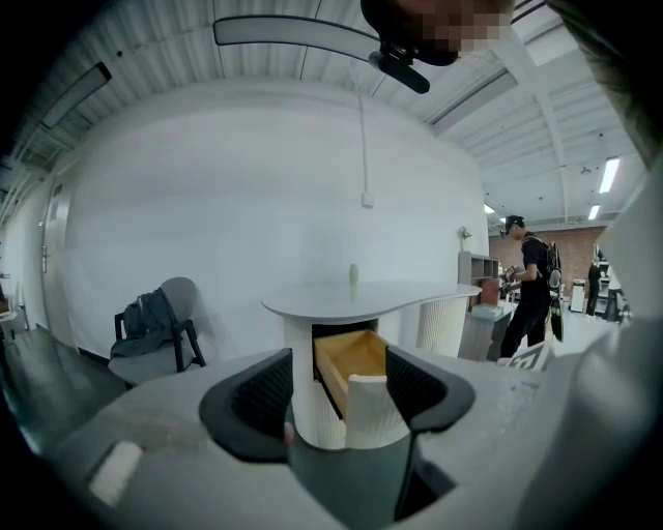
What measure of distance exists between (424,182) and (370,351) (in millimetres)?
1419

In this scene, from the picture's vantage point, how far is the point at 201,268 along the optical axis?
2.350 ft

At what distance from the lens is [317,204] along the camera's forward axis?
911 millimetres

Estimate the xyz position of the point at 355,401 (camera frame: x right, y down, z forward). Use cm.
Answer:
(3.1, 22.7, 21.7)

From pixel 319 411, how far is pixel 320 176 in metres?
1.21

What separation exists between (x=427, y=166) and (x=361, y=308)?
1.56m

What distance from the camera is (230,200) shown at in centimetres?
75.3

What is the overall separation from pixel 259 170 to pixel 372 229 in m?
0.81

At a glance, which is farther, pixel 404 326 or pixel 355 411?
pixel 404 326

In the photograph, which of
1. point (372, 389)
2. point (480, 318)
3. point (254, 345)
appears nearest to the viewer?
point (372, 389)

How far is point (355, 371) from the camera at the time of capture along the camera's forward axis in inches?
17.36

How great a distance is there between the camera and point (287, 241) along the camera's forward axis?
865 millimetres

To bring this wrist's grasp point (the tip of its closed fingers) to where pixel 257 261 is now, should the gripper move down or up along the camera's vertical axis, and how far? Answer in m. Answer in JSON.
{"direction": "up", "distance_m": 0.090}

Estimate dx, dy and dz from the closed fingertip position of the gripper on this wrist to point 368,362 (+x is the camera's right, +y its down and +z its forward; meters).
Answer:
(0.095, 0.267, 0.365)

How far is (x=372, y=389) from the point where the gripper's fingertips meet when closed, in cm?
18.0

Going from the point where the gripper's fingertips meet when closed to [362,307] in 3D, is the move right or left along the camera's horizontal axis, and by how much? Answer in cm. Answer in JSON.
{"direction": "right", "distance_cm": 6.0}

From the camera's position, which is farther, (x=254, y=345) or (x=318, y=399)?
(x=254, y=345)

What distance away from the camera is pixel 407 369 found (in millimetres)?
81

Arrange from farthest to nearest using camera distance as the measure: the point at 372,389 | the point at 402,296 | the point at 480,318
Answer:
the point at 480,318 > the point at 402,296 > the point at 372,389

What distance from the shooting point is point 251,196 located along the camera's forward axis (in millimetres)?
789

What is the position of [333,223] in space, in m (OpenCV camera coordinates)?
(-0.028, -0.278, 0.944)

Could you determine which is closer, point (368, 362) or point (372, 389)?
point (372, 389)

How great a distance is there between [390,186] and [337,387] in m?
1.24

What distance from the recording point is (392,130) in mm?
1085

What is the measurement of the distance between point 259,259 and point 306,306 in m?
0.55

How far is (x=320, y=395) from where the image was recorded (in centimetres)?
45.3

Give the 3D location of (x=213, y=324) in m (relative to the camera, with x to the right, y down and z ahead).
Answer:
(-0.721, 0.331, 0.743)
